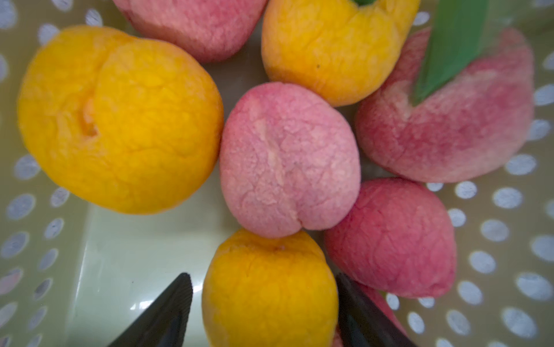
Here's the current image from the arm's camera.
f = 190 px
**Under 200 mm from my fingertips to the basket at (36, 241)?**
Yes

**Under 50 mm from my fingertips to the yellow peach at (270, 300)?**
Yes

